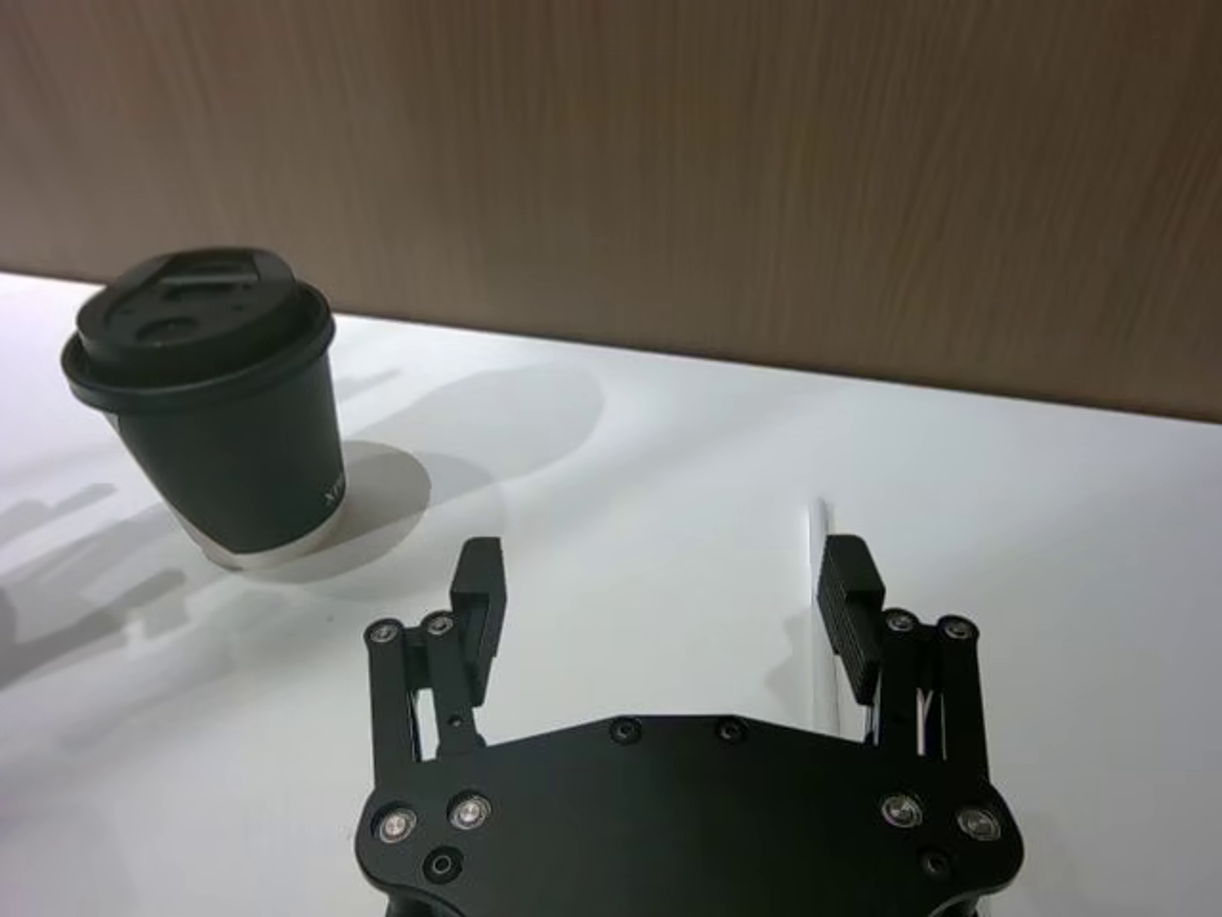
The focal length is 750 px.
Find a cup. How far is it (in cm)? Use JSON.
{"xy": [212, 402], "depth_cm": 24.2}
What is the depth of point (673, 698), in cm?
25.7
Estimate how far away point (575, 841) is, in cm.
10.3
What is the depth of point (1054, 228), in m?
0.34
